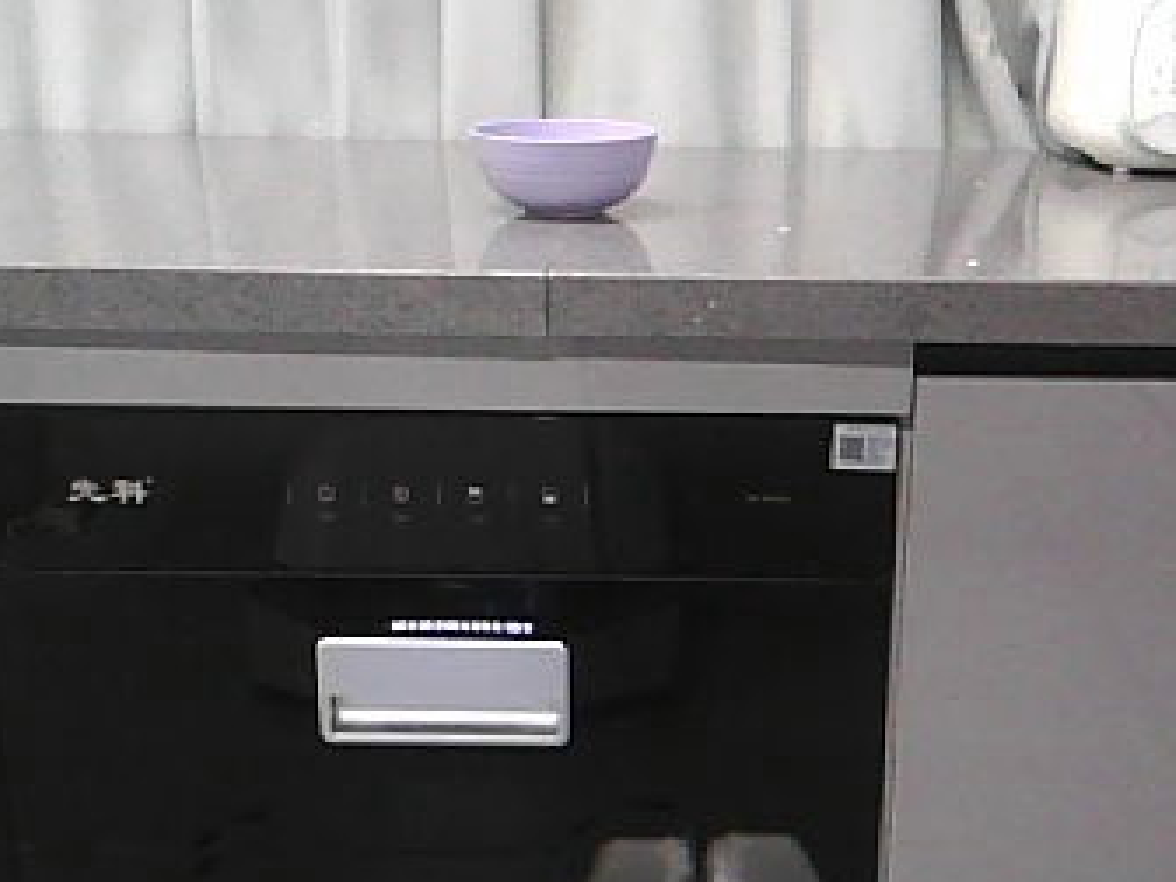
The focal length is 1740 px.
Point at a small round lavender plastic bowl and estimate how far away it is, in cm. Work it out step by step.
Pixel: (561, 166)
Opposite edges: (484, 169), (645, 169)
Apparent size = 645 - 484 = 161 px
Actual size ≈ 11.1 cm
Depth = focal length × actual size / apparent size = 1740 × 11.1 / 161 = 120.0 cm
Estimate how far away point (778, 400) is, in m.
1.073
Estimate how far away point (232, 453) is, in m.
1.086
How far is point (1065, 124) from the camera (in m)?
1.507
